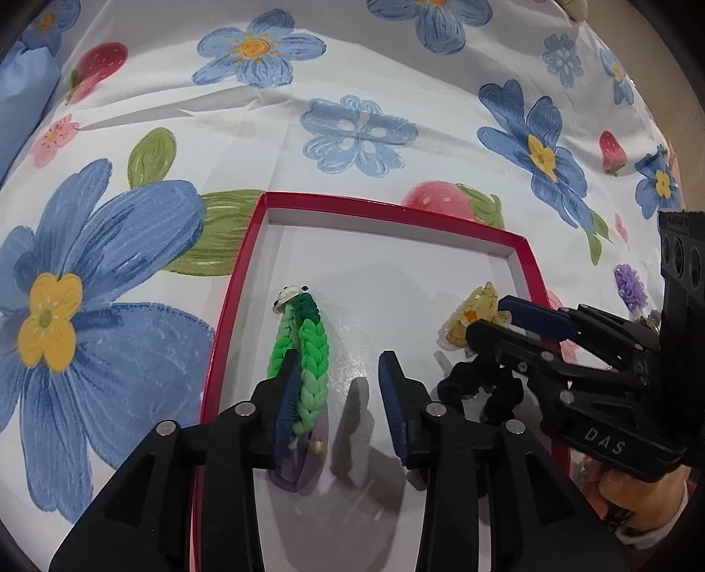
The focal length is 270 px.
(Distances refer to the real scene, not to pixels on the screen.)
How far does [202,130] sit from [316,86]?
0.12 metres

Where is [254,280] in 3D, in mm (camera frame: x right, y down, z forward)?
(-52, -5, 161)

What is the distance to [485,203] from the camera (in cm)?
21.5

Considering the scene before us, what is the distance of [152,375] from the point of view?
0.378 ft

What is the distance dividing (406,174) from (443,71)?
19.6 cm

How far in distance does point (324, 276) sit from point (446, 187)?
0.463 ft

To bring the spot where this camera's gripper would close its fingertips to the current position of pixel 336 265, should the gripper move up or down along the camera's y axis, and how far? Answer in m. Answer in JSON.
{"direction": "up", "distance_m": 0.050}

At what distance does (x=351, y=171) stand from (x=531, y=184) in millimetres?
232

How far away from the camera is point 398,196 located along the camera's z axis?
213 mm

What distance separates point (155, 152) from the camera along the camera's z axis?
174mm

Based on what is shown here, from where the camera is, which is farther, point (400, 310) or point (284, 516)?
point (400, 310)

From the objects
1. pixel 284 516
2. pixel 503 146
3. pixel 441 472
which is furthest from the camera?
pixel 503 146

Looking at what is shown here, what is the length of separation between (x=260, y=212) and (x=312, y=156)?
0.294ft

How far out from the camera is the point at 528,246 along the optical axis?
18.3cm

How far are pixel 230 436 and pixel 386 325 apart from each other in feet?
0.39

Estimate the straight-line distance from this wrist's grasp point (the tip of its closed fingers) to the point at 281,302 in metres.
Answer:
0.05

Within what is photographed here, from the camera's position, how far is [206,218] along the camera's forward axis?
0.538 feet

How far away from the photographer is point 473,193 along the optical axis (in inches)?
8.56

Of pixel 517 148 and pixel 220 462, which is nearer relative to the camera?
pixel 220 462

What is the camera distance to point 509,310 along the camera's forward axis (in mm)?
153

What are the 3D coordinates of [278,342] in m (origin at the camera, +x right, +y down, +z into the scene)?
(-0.028, 0.024, 0.121)

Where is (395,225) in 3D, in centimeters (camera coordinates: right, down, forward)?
(4.0, -4.6, 19.1)

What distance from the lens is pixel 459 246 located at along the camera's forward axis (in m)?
0.20

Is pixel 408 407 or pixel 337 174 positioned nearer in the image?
pixel 408 407

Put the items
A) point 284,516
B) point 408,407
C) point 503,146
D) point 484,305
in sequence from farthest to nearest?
point 503,146, point 484,305, point 284,516, point 408,407

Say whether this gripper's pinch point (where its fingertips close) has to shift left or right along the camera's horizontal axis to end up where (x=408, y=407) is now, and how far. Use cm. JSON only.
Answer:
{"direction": "right", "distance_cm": 2.2}

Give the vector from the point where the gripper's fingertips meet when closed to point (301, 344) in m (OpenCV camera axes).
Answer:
(-0.017, -0.010, -0.012)
